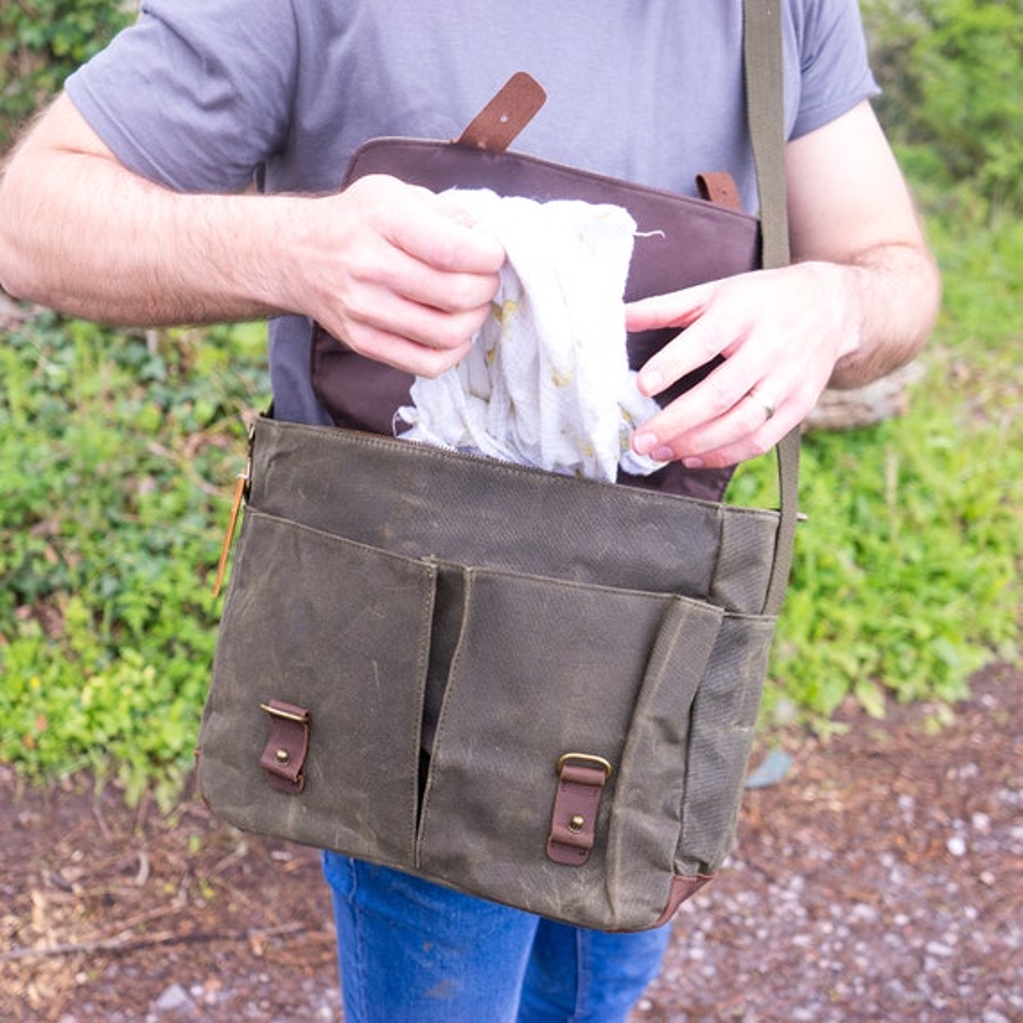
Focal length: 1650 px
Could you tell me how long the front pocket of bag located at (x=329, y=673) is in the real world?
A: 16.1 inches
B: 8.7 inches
B: 8.7 inches
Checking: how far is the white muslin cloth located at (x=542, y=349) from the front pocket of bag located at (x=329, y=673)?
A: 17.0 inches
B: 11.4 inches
B: 11.4 inches
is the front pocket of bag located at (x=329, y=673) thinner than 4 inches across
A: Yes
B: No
B: No
